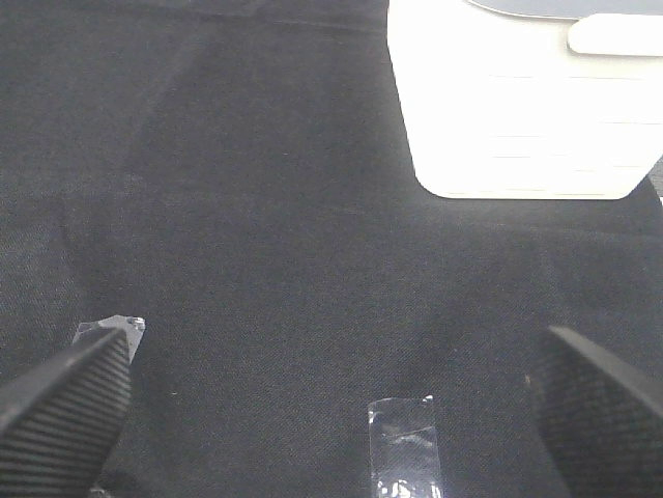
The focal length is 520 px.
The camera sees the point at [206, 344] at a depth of 35.6cm.
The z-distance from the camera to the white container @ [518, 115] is 37.8cm.
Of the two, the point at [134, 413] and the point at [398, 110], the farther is the point at [398, 110].
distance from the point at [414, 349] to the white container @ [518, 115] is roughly 18.4cm
